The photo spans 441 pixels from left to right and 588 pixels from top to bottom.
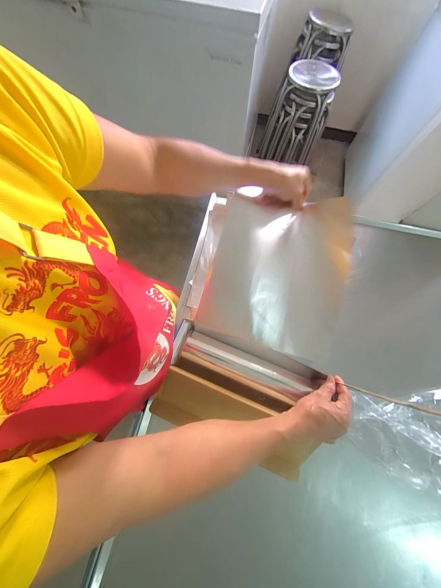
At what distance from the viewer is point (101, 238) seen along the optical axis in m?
0.242

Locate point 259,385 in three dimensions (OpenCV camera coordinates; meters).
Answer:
(0.086, 0.203, 0.439)

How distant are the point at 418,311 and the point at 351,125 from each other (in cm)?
181.7

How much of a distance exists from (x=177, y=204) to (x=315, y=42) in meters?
1.205

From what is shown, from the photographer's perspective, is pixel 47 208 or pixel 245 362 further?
pixel 245 362

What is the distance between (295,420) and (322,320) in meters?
0.206

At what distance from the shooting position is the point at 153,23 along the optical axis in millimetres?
746

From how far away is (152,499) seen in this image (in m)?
0.221

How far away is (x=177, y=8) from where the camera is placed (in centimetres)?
72.8

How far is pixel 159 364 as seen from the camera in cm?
36.3

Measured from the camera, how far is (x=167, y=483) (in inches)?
9.23

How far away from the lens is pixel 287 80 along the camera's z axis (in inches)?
42.48

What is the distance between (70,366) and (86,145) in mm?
242

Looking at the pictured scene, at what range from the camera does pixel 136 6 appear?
731 mm

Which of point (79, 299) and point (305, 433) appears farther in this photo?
point (305, 433)

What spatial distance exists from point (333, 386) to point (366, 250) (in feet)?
1.469

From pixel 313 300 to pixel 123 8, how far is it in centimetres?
125.8

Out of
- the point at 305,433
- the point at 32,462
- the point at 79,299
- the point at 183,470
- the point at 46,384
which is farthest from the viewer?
the point at 305,433

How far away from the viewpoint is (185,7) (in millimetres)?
728

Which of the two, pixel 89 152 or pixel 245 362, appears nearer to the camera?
pixel 89 152

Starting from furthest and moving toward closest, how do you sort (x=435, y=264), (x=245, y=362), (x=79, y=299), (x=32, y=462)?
(x=435, y=264) > (x=245, y=362) > (x=79, y=299) > (x=32, y=462)

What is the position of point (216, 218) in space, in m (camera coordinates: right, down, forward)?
(-0.014, -0.242, 0.635)

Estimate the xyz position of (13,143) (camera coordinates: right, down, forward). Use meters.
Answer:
(-0.156, -0.114, 0.150)
